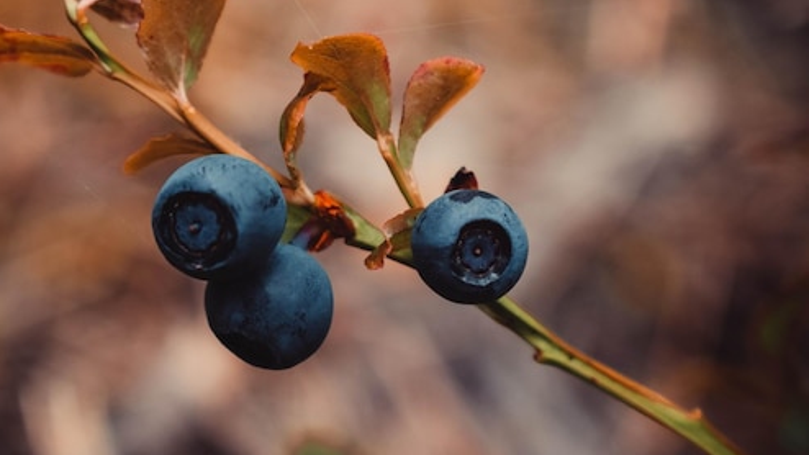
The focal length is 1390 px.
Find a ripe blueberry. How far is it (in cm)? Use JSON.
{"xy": [218, 216], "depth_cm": 7.9}
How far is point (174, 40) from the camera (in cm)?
8.6
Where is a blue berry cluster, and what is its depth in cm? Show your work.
Location: (289, 279)
Endpoints: (158, 246), (524, 259)
Apparent span = sqrt((524 - 158)^2 + (259 - 246)^2) = 366 px
Real span ≈ 2.1 cm
Depth = focal length * real span / apparent span = 1390 * 2.1 / 366 = 8.0 cm
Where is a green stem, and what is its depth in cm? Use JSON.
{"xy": [498, 310], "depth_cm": 8.5}
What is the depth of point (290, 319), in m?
0.084
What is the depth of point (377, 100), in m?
0.085
